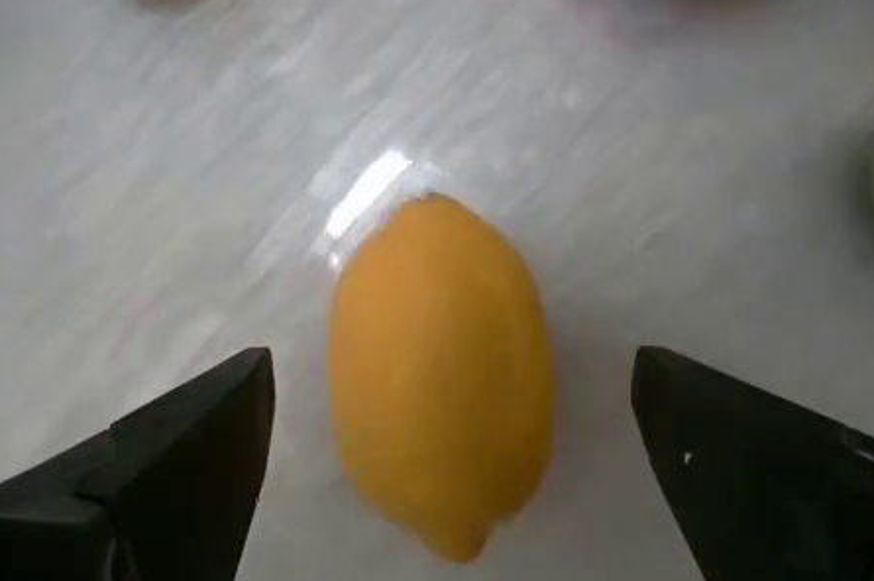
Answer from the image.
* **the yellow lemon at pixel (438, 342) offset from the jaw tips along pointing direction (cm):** 1.6
